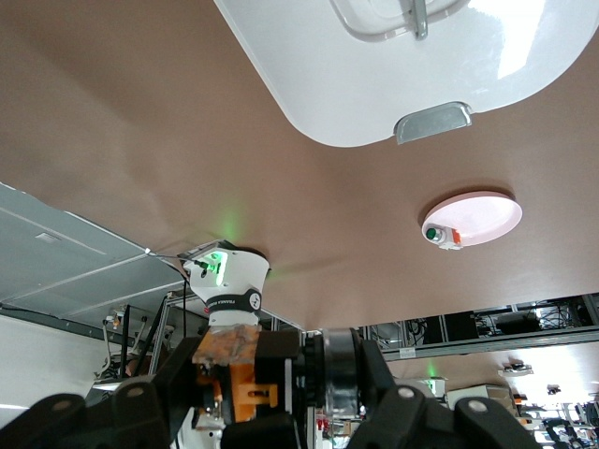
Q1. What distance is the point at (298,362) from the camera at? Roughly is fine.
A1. 13 cm

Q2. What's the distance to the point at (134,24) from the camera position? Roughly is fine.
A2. 40 cm

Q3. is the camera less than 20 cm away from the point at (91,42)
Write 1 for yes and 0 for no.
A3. 0

